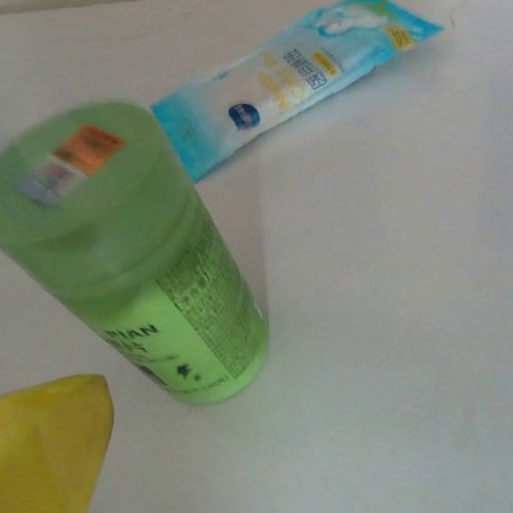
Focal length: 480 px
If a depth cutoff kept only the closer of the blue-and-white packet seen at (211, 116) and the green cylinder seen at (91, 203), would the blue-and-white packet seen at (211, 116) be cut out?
yes
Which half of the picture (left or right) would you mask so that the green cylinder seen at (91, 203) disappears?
left
